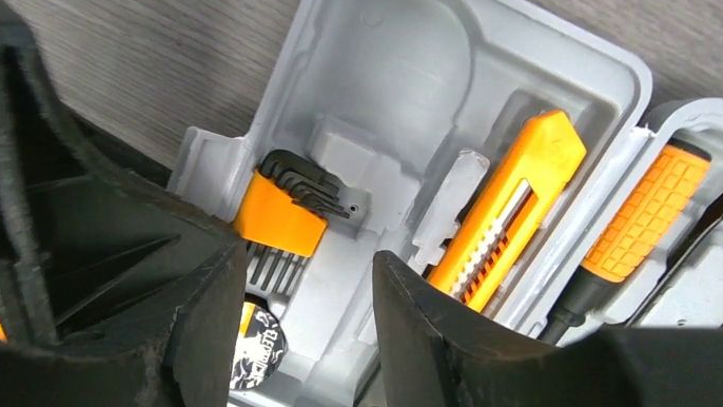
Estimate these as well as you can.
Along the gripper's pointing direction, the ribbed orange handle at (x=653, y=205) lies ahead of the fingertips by 2 cm.
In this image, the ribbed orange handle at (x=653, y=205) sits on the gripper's right.
